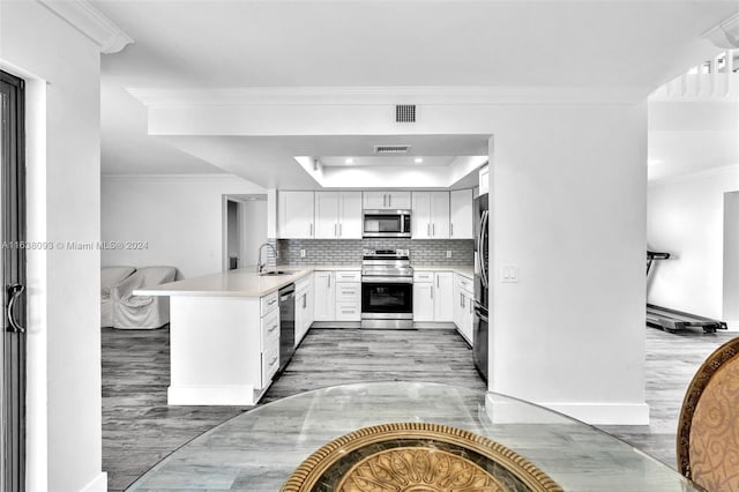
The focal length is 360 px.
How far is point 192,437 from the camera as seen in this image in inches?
94.7

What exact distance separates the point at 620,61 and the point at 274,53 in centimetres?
206

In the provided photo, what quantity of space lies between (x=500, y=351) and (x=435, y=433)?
1.68 metres

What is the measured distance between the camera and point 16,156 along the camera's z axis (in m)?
1.47

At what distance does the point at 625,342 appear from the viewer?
263 centimetres

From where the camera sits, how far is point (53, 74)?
5.08 ft

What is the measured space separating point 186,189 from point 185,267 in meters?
1.28

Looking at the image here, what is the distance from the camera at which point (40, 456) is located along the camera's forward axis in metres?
1.51

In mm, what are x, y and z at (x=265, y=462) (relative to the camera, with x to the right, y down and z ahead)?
(-387, 801, 1337)

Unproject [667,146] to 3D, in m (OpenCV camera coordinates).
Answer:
(3.40, -1.14, 4.11)

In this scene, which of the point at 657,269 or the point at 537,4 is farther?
the point at 657,269

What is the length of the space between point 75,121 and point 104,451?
1.96m

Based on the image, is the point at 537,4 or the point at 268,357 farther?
the point at 268,357

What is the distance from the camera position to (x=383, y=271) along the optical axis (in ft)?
17.6

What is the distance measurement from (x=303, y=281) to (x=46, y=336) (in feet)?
10.3

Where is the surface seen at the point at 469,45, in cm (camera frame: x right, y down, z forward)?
(55, -110, 199)

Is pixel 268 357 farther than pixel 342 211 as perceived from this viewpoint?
No

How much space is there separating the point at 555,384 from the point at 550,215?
123cm

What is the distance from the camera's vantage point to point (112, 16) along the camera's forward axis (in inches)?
67.9

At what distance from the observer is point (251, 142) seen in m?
2.88

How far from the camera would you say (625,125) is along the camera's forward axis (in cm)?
260

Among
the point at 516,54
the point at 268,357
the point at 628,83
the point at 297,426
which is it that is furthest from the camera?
the point at 268,357

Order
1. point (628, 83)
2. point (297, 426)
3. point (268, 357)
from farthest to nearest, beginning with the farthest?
point (268, 357) > point (628, 83) > point (297, 426)
